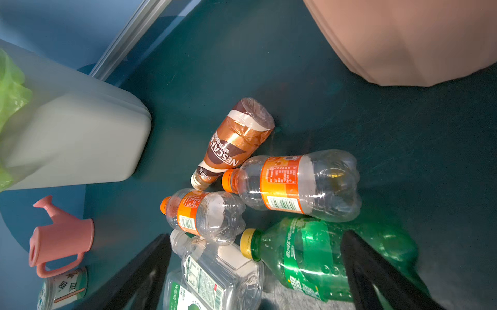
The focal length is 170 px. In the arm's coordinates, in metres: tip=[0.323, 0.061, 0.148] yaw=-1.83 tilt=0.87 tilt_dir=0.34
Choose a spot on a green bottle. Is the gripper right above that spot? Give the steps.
Green bottle: at (297, 248)
Where the gripper would land: (301, 217)
Error right in the picture ~ 0.000 m
Error up in the picture ~ -0.022 m
Picture right, in the arm's axes = (cos(yaw), sin(yaw)) = (cos(-1.83), sin(-1.83)) = (-0.256, -0.967)
Picture up, in the arm's axes = (-sin(yaw), cos(yaw)) = (0.967, -0.256)
Move = error right * picture right + error up * picture up = 0.000 * (-0.256, -0.967) + (-0.022) * (0.967, -0.256) = (-0.021, 0.006) m
Target = tip + move = (0.323, 0.061) + (-0.021, 0.006) = (0.302, 0.067) m
Length of the move = sqrt((-0.021)**2 + 0.006**2) = 0.022 m
Lined up (within 0.02 m)? 0.022 >= 0.02, so no
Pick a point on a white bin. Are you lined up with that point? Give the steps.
White bin: at (73, 139)
Where the gripper would land: (301, 217)
Error right in the picture ~ -0.374 m
Error up in the picture ~ 0.106 m
Picture right, in the arm's axes = (cos(yaw), sin(yaw)) = (cos(-1.83), sin(-1.83)) = (-0.256, -0.967)
Picture up, in the arm's axes = (-sin(yaw), cos(yaw)) = (0.967, -0.256)
Move = error right * picture right + error up * picture up = -0.374 * (-0.256, -0.967) + 0.106 * (0.967, -0.256) = (0.198, 0.335) m
Target = tip + move = (0.323, 0.061) + (0.198, 0.335) = (0.521, 0.396) m
Length of the move = sqrt(0.198**2 + 0.335**2) = 0.389 m
Lined up (within 0.02 m)? 0.389 >= 0.02, so no
